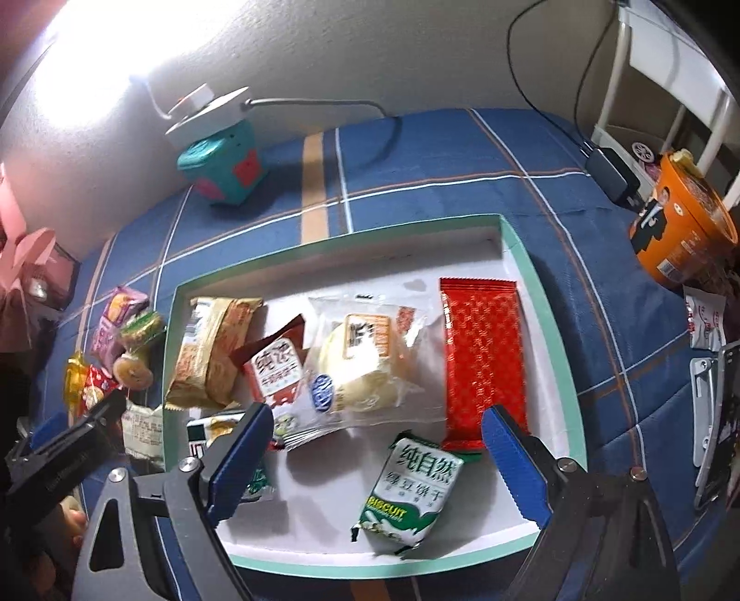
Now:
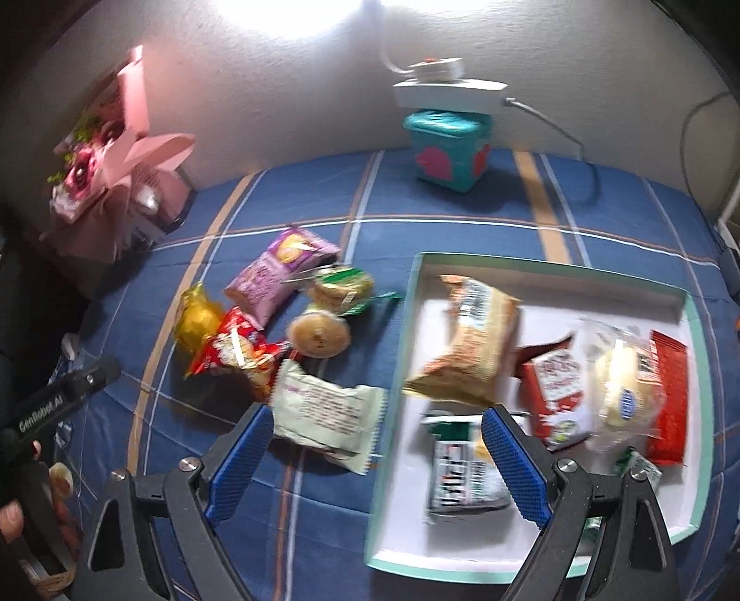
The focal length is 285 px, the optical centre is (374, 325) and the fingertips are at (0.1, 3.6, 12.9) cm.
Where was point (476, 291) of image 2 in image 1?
[199, 310]
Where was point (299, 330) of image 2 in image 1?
[120, 373]
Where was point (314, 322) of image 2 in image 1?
[123, 365]
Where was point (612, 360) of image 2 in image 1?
[328, 339]
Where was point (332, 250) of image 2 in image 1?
[142, 298]
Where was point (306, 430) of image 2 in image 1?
[137, 447]
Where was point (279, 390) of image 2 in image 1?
[122, 420]
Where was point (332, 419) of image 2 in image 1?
[146, 435]
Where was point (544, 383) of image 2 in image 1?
[261, 379]
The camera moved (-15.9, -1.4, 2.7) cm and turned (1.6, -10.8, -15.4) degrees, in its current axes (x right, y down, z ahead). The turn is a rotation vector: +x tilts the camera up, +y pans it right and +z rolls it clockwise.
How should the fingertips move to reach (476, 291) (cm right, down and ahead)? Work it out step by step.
Same point in image 1: (199, 310)
Lens distortion: too large to triangulate
Depth by eye ~ 18.4 cm
Right of the camera ~ 6.9 cm
Down from the camera ~ -2.3 cm
Offset = (right, down, depth) - fingertips = (6.9, -2.3, 18.4) - (0.1, 3.6, 12.9) = (6.8, -5.9, 5.5) cm
Between the fingers? no
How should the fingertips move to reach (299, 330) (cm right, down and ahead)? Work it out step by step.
Same point in image 1: (120, 373)
Lens distortion: too large to triangulate
Depth by eye ~ 21.1 cm
Right of the camera ~ -5.7 cm
Down from the camera ~ 0.4 cm
Offset = (right, down, depth) - fingertips = (-5.7, 0.4, 21.1) - (0.1, 3.6, 12.9) = (-5.8, -3.2, 8.2) cm
Between the fingers? no
